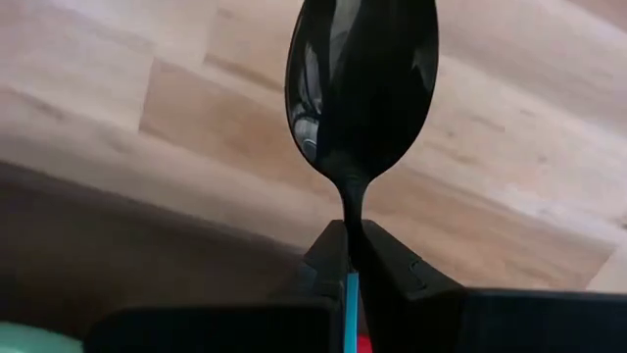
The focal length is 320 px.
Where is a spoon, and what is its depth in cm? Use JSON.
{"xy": [362, 60], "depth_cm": 8.9}
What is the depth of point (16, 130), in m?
0.156
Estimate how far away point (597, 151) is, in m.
0.182
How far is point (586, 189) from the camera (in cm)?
18.9
